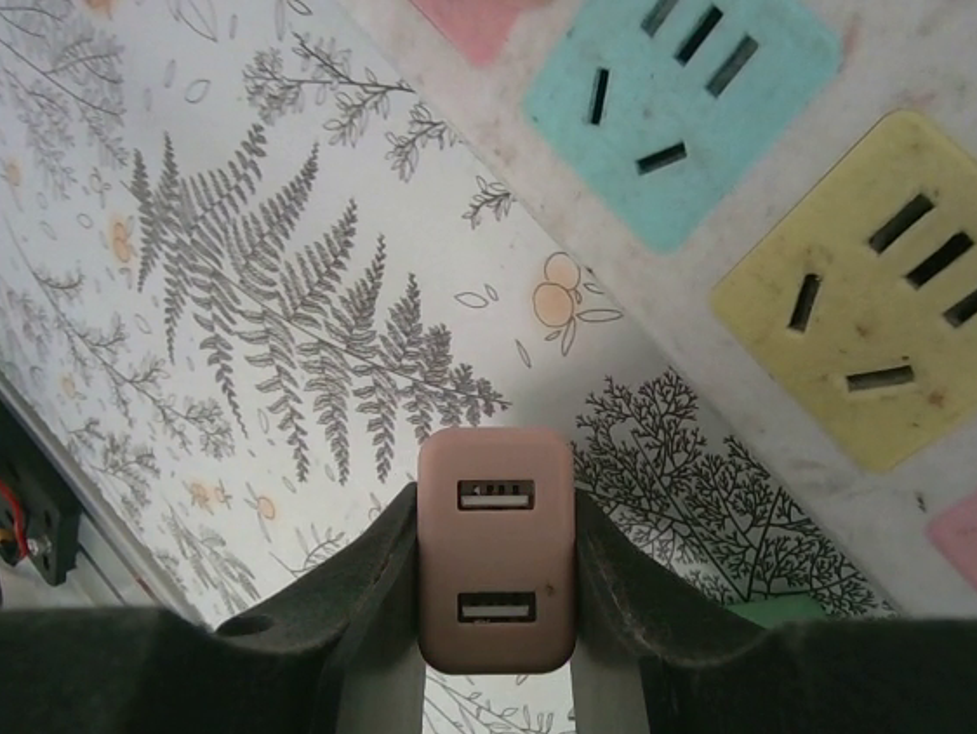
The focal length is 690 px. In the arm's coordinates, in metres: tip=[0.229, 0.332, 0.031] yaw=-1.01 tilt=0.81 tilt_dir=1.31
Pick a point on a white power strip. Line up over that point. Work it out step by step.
White power strip: at (941, 70)
Where the gripper would land: (545, 477)
Offset right in the image ≈ 0.072 m
Offset up in the image ≈ 0.077 m
Image right, in the arm's axes = (cos(yaw), sin(yaw)) = (cos(-1.01), sin(-1.01)) = (0.532, -0.847)
Image up, in the arm's axes = (-sin(yaw), cos(yaw)) = (0.847, 0.532)
Move = offset right * image right + offset up * image up = 0.072 * (0.532, -0.847) + 0.077 * (0.847, 0.532) = (0.104, -0.020) m
Goal = tip + move = (0.229, 0.332) + (0.104, -0.020) = (0.333, 0.312) m
Length of the move = sqrt(0.104^2 + (-0.020)^2) = 0.106 m
Lined up already (within 0.02 m)? 0.106 >= 0.02, so no
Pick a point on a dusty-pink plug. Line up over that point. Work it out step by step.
Dusty-pink plug: at (496, 583)
Where the gripper would land: (545, 477)
Offset right in the image ≈ 0.022 m, after correcting for the viewing angle (in raw pixels, the point is left of the landing spot)
Offset up in the image ≈ 0.004 m
Image right, in the arm's axes = (cos(yaw), sin(yaw)) = (cos(-1.01), sin(-1.01)) = (0.532, -0.847)
Image up, in the arm's axes = (-sin(yaw), cos(yaw)) = (0.847, 0.532)
Move = offset right * image right + offset up * image up = 0.022 * (0.532, -0.847) + 0.004 * (0.847, 0.532) = (0.015, -0.017) m
Goal = tip + move = (0.229, 0.332) + (0.015, -0.017) = (0.244, 0.315) m
Length of the move = sqrt(0.015^2 + (-0.017)^2) = 0.023 m
Lined up already (within 0.02 m)? 0.023 >= 0.02, so no
